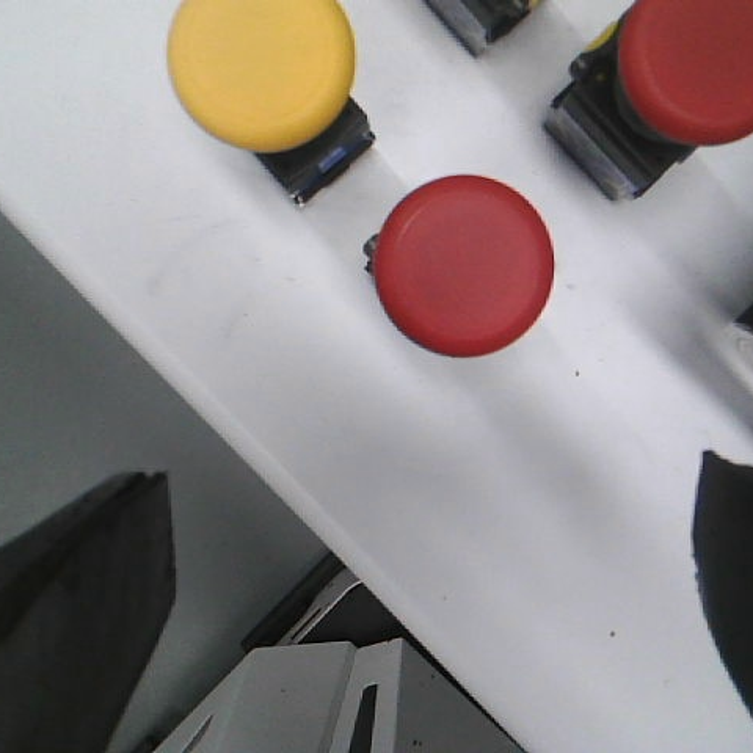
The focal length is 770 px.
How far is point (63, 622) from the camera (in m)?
0.07
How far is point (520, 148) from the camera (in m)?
0.23
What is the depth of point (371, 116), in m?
0.23
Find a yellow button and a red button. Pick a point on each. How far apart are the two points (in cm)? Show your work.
Yellow button: at (262, 69), depth ≈ 15.5 cm
Red button: at (465, 251), depth ≈ 16.1 cm
Offset across the image ≈ 5.4 cm
Depth offset = 16.1 - 15.5 = 0.6 cm
Total distance = √(offset across the image² + depth offset²) = √(5.4² + 0.6²) = 5.4 cm
